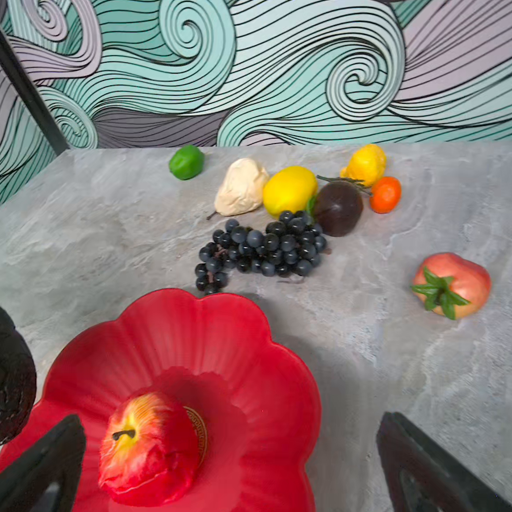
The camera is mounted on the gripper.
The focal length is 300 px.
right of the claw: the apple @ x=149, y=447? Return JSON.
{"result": false}
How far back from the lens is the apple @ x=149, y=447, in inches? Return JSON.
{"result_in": 8.0}
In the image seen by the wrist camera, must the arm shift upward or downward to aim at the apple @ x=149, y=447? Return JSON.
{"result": "down"}
